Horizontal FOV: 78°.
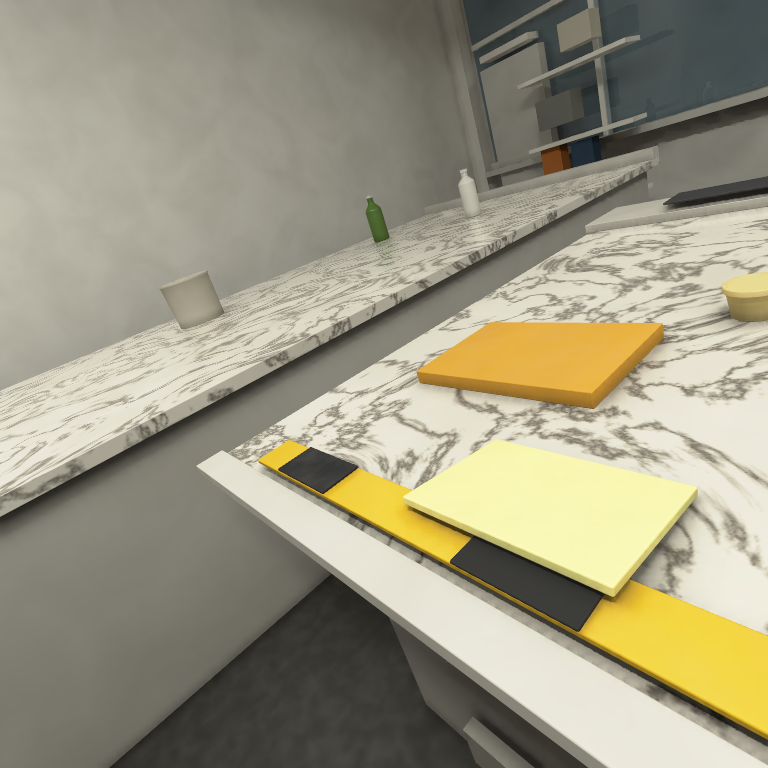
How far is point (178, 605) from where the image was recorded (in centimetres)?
125.2

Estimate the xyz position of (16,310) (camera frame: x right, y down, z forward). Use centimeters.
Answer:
(-210.4, -42.1, 269.7)

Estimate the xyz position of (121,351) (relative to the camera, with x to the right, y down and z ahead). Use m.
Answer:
(-1.273, -0.158, 2.285)

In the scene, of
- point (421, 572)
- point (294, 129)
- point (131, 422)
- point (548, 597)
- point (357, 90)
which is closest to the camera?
point (548, 597)

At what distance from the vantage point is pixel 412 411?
2.454ft

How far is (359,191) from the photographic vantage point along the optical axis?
4.084 metres

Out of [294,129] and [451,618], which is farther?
[294,129]

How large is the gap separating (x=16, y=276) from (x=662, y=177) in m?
4.663

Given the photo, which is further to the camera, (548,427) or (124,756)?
(124,756)

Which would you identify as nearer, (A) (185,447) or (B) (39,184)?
(A) (185,447)

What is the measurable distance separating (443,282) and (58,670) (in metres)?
1.572

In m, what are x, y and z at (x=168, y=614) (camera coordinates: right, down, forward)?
(-0.566, 0.606, 1.237)

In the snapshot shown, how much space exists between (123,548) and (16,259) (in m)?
2.376

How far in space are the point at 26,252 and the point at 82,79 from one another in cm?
108.0

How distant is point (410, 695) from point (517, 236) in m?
1.650

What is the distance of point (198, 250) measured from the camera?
3292 millimetres

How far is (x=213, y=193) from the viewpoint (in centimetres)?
331.6

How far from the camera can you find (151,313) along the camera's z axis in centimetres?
314.5

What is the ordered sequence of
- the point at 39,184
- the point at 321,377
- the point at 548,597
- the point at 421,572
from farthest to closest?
the point at 39,184
the point at 321,377
the point at 421,572
the point at 548,597

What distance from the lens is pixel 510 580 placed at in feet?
1.226

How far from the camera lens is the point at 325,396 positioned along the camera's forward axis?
0.925 metres

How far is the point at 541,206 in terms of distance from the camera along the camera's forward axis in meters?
2.324

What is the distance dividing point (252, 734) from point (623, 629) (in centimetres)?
118.3
